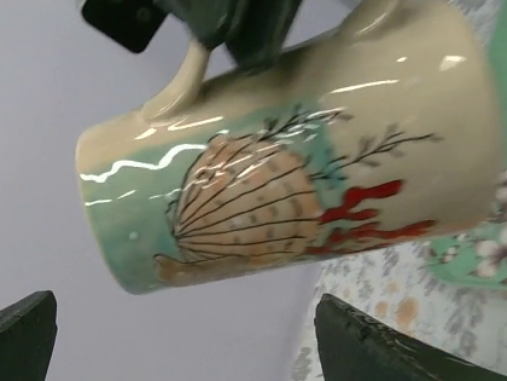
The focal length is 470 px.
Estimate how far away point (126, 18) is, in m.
0.25
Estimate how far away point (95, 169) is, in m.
0.17
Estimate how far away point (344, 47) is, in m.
0.15
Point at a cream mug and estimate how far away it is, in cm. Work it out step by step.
Pixel: (362, 144)
Endpoints: (100, 246), (486, 61)
Apparent size = √((486 - 100)² + (246 - 61)²) = 428 px
Real size ≈ 13.8 cm
Distance = focal length · real size / apparent size = 470 · 13.8 / 428 = 15.2 cm
